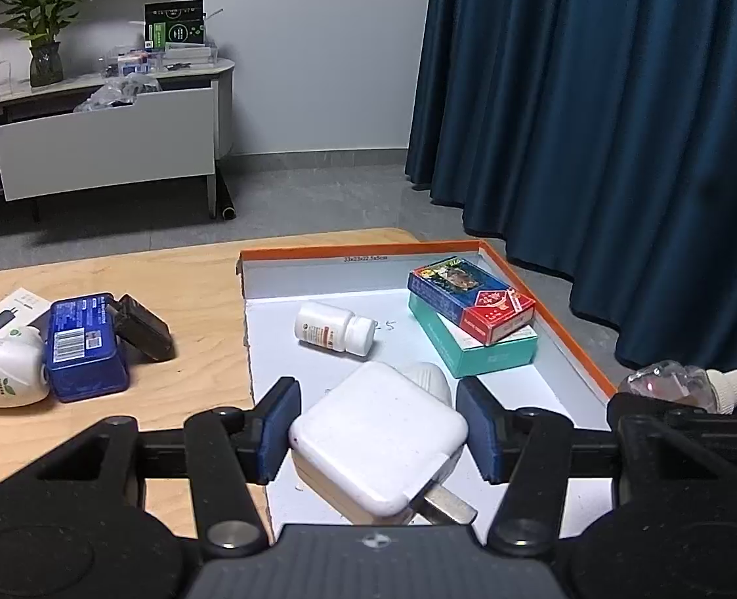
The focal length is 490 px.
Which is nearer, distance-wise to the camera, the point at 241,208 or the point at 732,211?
the point at 732,211

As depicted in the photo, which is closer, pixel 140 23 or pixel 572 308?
pixel 572 308

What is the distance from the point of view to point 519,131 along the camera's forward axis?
1177 millimetres

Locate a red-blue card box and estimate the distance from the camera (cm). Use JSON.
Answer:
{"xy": [471, 298], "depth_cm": 34.1}

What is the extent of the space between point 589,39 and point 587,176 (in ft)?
1.045

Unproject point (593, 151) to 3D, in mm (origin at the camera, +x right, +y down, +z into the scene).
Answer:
(506, -330, 996)

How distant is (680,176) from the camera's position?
0.757 m

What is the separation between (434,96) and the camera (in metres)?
1.428

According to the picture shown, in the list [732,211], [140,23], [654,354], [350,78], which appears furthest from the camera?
[350,78]

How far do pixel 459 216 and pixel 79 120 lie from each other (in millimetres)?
1090

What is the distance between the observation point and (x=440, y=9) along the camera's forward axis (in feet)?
4.206

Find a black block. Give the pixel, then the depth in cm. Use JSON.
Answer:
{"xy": [143, 327], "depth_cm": 31.2}

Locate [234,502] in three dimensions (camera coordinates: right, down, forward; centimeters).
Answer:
(-2.1, 3.1, 6.9)

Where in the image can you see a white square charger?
[379,439]

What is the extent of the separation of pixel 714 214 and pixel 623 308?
1.024ft

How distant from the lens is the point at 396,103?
1.625 metres

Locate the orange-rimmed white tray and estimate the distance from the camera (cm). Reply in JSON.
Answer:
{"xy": [571, 351], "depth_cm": 31.4}

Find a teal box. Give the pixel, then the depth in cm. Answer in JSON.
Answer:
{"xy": [481, 347], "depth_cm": 32.8}

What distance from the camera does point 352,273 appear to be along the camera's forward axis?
15.97 inches

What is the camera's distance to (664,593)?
0.144 ft

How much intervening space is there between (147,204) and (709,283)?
4.710 feet

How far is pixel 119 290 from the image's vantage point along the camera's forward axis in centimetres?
39.3

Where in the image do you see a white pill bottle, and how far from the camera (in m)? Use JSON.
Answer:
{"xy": [333, 327], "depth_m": 0.333}
